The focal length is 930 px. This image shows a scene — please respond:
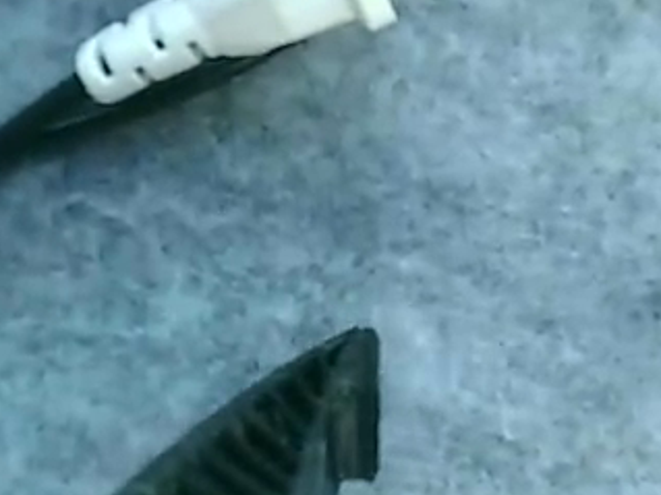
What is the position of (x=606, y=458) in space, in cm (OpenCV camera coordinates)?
(3.8, 2.9, 12.8)

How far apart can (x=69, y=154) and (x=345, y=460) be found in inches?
2.22

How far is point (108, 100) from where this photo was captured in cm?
11.8

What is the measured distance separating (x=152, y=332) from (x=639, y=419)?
2.65 inches

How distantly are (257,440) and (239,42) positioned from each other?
45 mm

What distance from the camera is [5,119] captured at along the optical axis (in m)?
0.130

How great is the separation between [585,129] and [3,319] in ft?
0.269

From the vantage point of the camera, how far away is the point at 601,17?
0.127 meters

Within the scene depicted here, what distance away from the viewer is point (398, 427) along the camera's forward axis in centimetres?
12.8

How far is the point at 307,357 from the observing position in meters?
0.117

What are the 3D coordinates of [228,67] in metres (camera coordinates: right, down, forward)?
(-0.013, -0.024, 0.124)

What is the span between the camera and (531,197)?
12.7cm

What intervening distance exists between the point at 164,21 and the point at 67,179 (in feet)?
0.097

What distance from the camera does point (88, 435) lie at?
12.9 cm

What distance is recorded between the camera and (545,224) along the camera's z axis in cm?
12.7

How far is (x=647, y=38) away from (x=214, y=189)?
6.4cm

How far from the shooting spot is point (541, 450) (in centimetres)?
12.8

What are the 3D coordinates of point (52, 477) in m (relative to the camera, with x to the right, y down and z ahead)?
(-0.036, 0.030, 0.130)
